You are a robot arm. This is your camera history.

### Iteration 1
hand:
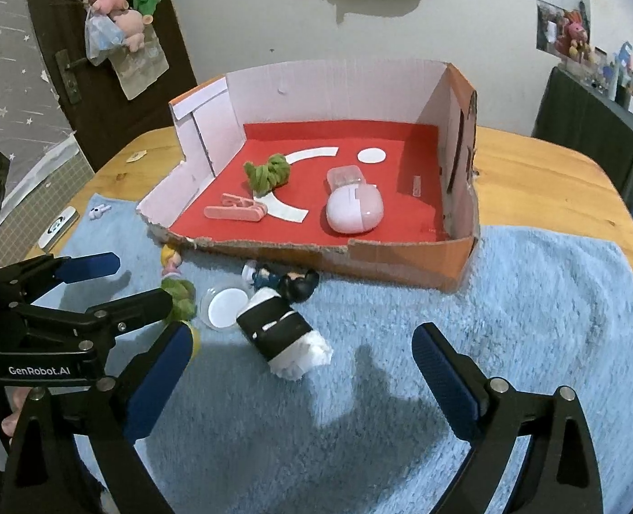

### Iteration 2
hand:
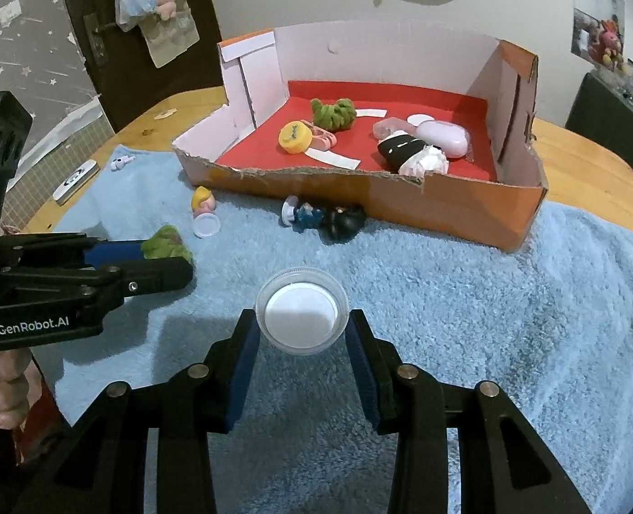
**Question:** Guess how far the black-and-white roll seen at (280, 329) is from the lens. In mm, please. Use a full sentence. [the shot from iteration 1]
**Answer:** The estimated depth of the black-and-white roll seen at (280, 329) from the camera is 161 mm.

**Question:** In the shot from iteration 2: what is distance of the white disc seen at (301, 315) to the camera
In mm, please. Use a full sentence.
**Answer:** The depth of the white disc seen at (301, 315) is 120 mm.

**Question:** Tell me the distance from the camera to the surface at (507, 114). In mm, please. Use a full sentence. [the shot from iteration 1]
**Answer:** Judging by eye, the surface at (507, 114) is 927 mm from the camera.

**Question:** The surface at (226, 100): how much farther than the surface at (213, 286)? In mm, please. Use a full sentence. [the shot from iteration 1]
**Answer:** Along the optical axis, the surface at (226, 100) is offset behind the surface at (213, 286) by 103 mm.

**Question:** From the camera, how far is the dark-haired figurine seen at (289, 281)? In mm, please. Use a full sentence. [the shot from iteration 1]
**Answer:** The z-distance from the camera to the dark-haired figurine seen at (289, 281) is 185 mm.

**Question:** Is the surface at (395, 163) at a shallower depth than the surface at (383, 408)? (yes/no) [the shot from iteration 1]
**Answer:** No.

